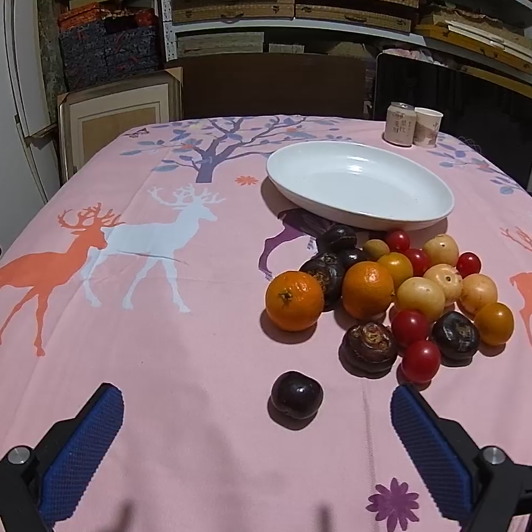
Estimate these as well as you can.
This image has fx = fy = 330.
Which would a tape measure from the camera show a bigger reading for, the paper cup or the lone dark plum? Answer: the paper cup
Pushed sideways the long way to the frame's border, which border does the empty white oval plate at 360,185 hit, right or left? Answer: left
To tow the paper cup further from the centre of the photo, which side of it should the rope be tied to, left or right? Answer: right
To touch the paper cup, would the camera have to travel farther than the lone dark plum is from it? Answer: yes
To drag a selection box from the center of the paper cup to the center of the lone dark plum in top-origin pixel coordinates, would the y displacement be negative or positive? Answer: positive
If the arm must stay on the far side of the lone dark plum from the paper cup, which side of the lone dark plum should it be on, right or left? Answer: left
